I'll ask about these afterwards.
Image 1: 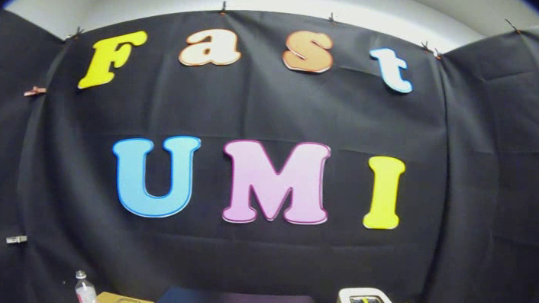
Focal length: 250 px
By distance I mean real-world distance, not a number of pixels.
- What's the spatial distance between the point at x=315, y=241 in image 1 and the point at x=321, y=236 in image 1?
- About 0.024m.
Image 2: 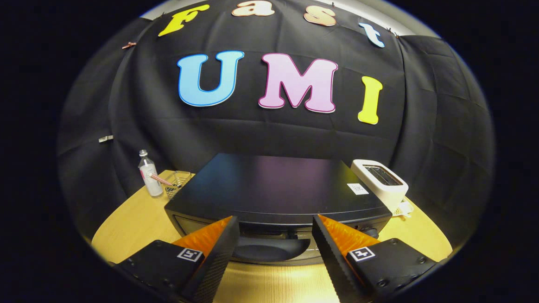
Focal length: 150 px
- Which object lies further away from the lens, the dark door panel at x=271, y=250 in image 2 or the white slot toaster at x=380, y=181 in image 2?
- Probably the white slot toaster.
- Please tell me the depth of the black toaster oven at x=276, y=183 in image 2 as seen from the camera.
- About 0.232m.
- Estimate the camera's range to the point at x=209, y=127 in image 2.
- Roughly 0.630m from the viewpoint.
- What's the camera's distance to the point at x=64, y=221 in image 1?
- Estimated at 0.672m.
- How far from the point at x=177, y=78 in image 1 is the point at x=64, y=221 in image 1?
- I'd say 0.746m.
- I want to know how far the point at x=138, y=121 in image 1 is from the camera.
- The depth is 0.818m.
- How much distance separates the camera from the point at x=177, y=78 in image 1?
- That's 0.870m.
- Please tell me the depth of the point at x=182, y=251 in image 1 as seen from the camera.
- Approximately 0.741m.
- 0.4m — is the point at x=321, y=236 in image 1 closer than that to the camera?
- Nope.
